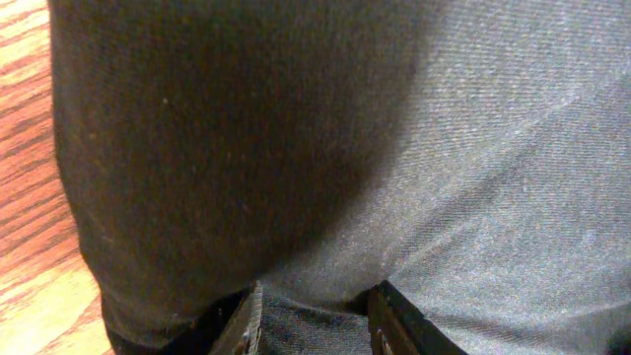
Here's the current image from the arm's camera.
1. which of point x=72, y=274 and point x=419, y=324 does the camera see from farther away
Point x=72, y=274
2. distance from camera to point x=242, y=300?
78 millimetres
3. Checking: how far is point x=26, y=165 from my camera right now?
87 millimetres
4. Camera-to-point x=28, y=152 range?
86 millimetres
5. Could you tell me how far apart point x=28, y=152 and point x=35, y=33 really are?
31 millimetres
